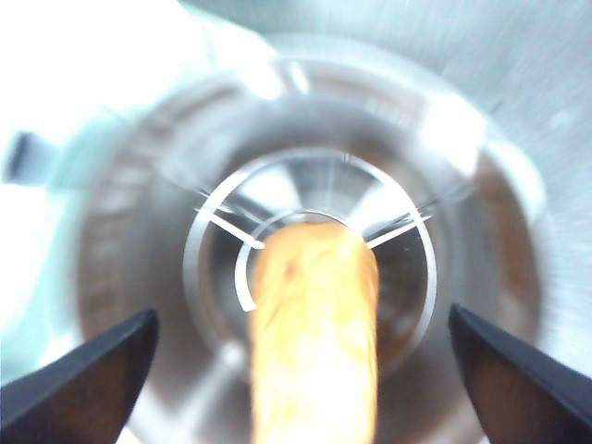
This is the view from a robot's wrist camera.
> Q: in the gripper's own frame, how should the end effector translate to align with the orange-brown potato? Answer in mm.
3 mm right, 10 mm down.
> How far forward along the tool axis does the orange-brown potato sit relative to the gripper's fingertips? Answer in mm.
7 mm.
